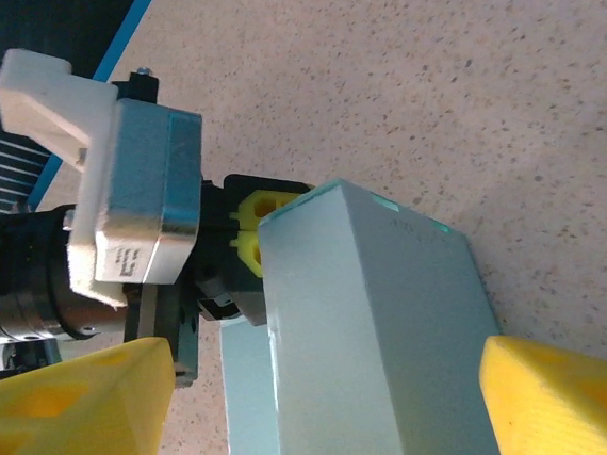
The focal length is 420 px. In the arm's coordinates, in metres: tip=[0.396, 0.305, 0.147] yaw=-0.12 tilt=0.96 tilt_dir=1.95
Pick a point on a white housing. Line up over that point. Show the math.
White housing: pixel (97, 119)
Where the gripper would land: (384, 356)
Offset right in the image ≈ -0.047 m
Offset up in the image ≈ 0.060 m
Image right, in the arm's axes = (cos(yaw), sin(yaw)) = (cos(-0.12), sin(-0.12)) = (0.993, -0.120)
Image up, in the arm's axes = (-sin(yaw), cos(yaw)) = (0.120, 0.993)
Move = offset right * image right + offset up * image up = -0.047 * (0.993, -0.120) + 0.060 * (0.120, 0.993) = (-0.039, 0.065) m
New position = tip + move = (0.396, 0.305) + (-0.039, 0.065) = (0.357, 0.370) m
Distance to move = sqrt((-0.039)^2 + 0.065^2) = 0.076 m
Already lined up (within 0.02 m)? 0.076 >= 0.02, so no
